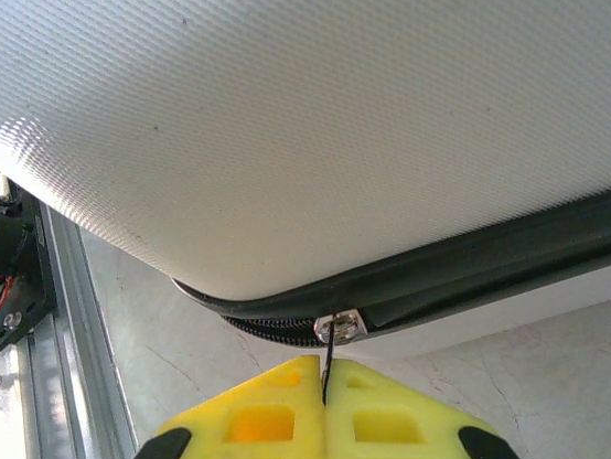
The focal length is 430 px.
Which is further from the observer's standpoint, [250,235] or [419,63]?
[250,235]

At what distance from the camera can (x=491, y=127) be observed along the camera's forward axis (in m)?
0.081

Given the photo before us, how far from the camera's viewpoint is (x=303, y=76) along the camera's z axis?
7.2cm

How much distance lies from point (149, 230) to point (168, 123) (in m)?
0.032

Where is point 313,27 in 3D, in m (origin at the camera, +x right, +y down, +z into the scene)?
(0.001, -0.031, 0.066)

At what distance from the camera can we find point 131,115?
0.077 meters

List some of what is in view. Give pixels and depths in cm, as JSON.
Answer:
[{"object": "silver slider", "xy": [341, 327], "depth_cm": 12.1}, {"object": "white shell", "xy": [333, 97], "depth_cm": 7.5}, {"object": "rail", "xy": [68, 317], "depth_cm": 35.6}]

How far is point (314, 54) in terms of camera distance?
69 mm

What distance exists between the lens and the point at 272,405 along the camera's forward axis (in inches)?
2.82

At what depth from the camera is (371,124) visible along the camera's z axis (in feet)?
0.261

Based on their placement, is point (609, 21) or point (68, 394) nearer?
point (609, 21)

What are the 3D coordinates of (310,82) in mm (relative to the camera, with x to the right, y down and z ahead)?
(1, -25, 73)

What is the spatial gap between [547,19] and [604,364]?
0.166 metres

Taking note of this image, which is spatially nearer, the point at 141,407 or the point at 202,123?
the point at 202,123

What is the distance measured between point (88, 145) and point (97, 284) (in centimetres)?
31.2

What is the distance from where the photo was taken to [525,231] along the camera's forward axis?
0.102m

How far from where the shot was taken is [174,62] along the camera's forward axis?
7.0 centimetres

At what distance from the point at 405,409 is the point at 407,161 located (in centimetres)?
4.6
